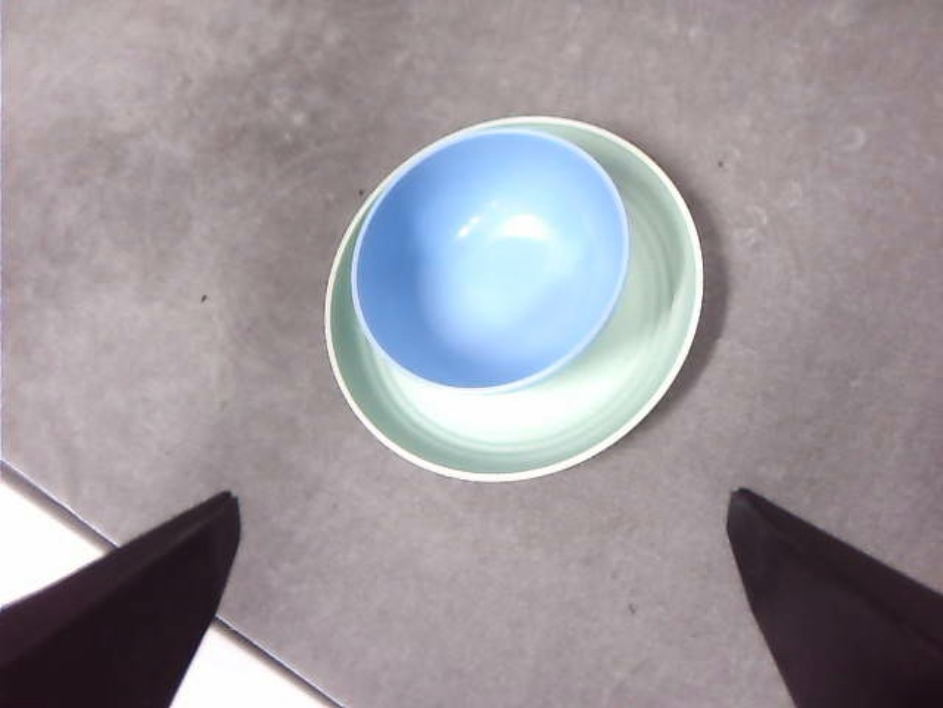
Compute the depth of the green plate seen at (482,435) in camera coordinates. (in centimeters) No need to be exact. around 35 centimeters
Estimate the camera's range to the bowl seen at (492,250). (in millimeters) around 379 millimeters
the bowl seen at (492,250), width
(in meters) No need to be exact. around 0.14 meters
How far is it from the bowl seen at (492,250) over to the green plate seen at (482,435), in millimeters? around 108 millimeters
